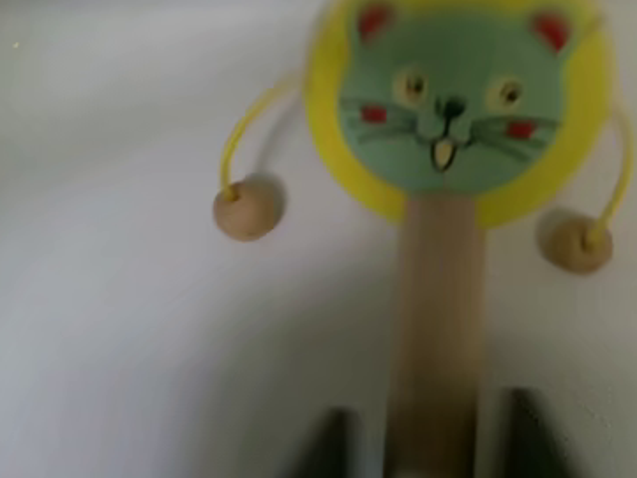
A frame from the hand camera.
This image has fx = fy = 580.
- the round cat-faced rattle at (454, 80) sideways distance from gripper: right by 1.3 centimeters
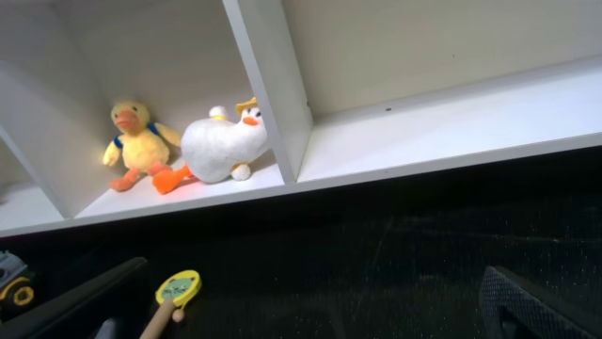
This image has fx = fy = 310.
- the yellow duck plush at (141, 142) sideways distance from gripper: left by 23.8 centimeters
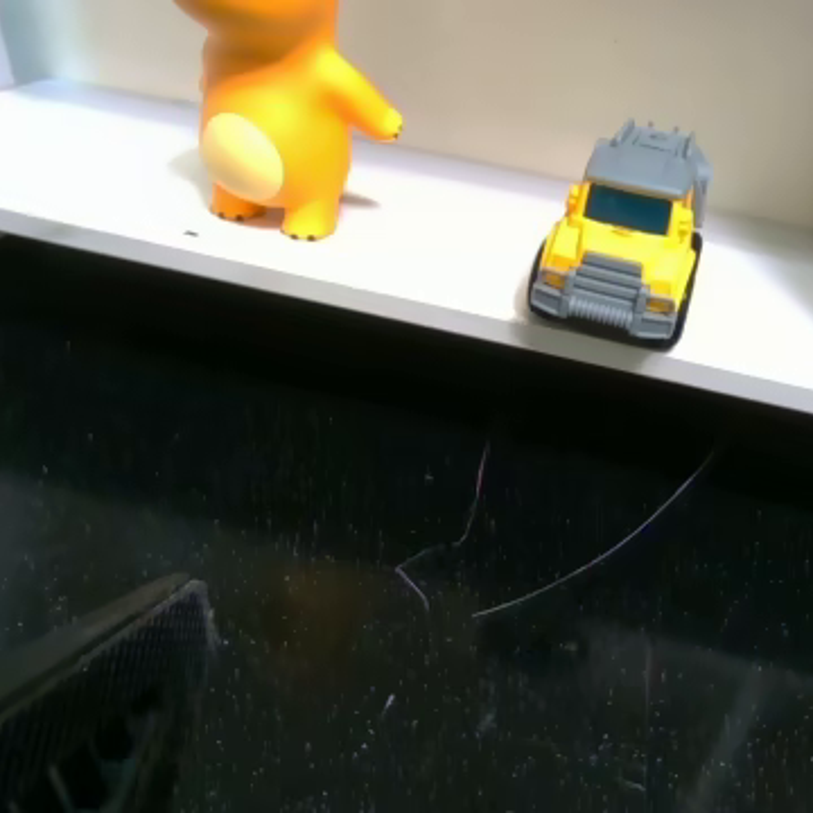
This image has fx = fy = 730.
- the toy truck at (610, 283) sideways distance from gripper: right by 2.1 centimeters
